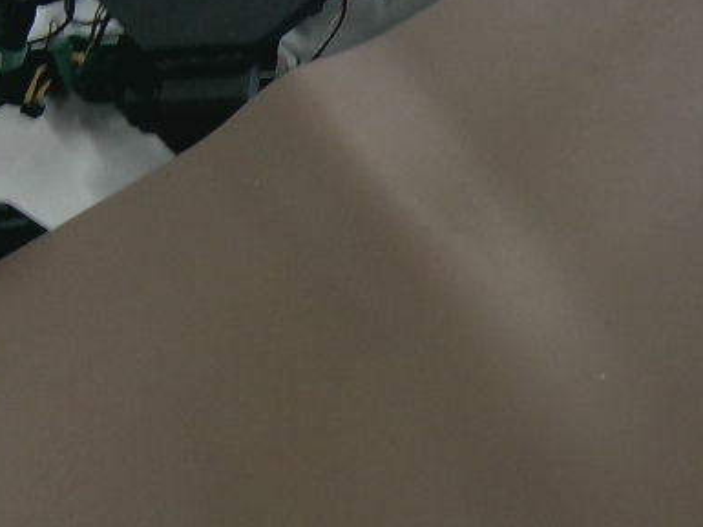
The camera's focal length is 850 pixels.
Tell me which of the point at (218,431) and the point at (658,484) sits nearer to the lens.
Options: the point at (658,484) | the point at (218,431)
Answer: the point at (658,484)
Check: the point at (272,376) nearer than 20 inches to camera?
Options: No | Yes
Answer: Yes
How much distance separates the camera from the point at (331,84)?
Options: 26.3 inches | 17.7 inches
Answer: 17.7 inches
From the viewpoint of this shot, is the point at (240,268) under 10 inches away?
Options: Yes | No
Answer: No
